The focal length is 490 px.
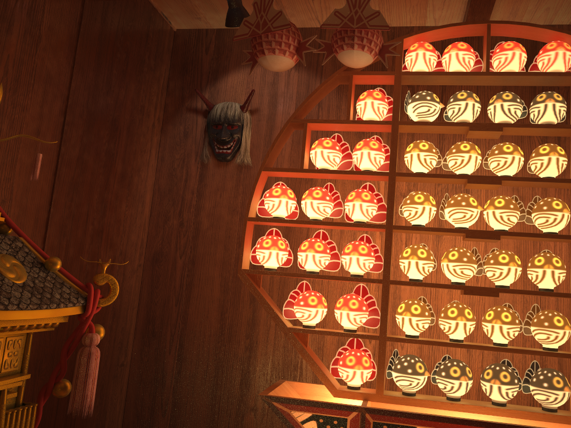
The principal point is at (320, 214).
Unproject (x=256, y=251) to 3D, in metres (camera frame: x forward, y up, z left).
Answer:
(2.08, -0.16, 0.27)

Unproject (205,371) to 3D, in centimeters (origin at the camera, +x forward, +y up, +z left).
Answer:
(265, -85, 62)

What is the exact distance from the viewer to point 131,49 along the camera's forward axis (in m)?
2.57

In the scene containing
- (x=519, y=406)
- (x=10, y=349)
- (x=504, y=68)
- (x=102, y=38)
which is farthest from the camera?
(x=102, y=38)

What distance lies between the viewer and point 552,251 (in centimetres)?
247

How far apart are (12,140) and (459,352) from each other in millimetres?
2170

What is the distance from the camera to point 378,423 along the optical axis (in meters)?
1.76

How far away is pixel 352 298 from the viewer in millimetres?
1975

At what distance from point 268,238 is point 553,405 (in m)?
1.26

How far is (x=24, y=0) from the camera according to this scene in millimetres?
1852

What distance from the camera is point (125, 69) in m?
2.52

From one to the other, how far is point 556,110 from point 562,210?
1.33 ft

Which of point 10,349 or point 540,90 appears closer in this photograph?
point 10,349

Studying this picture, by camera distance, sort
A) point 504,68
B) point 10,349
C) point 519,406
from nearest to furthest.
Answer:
point 10,349
point 519,406
point 504,68

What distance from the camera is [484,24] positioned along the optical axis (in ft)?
6.80

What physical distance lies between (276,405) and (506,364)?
913 mm

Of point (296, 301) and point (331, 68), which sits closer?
point (296, 301)

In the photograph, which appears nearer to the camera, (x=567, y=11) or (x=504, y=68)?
(x=504, y=68)

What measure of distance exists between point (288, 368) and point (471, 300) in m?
1.01

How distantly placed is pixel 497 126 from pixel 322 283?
119 centimetres

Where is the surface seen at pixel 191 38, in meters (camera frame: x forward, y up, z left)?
(3.00, 1.07, 0.78)

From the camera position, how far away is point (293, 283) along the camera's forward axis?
8.70 feet

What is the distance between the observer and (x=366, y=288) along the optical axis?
2.07m
